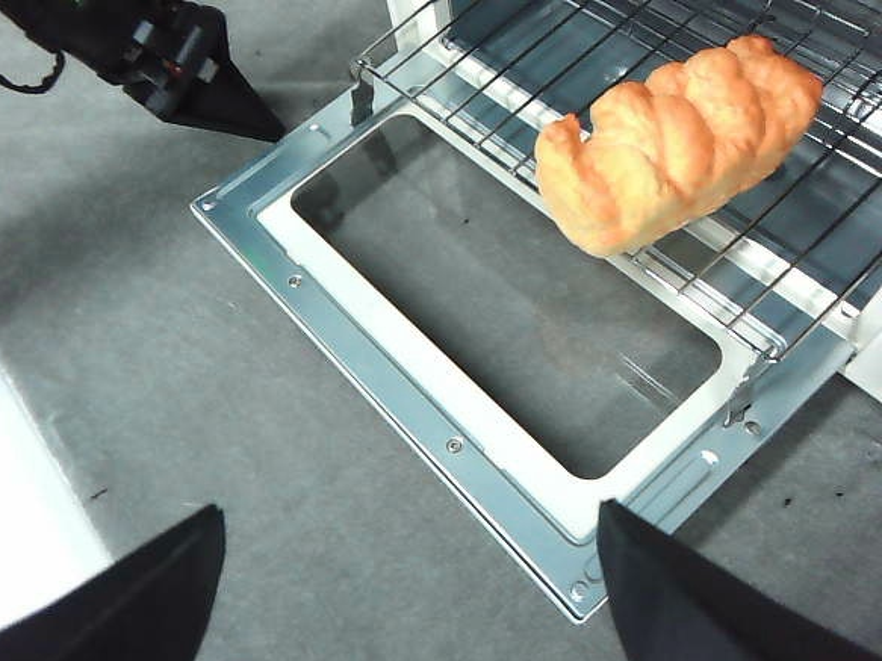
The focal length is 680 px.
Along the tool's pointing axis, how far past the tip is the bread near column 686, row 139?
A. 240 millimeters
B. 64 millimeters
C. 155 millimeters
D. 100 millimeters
C.
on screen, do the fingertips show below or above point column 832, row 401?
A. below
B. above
A.
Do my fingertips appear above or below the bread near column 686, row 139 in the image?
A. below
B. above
A.
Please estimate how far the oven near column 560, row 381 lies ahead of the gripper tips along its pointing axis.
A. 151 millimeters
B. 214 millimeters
B.
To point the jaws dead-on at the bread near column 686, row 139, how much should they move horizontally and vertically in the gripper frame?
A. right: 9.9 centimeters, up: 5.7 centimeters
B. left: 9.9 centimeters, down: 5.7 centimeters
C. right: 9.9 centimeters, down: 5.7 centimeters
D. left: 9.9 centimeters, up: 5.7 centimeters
A.
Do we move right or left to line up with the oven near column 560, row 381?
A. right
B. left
A.
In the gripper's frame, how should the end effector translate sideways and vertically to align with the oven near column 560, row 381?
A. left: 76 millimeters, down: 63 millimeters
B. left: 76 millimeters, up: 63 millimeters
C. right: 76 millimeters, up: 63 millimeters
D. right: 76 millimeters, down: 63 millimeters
D.
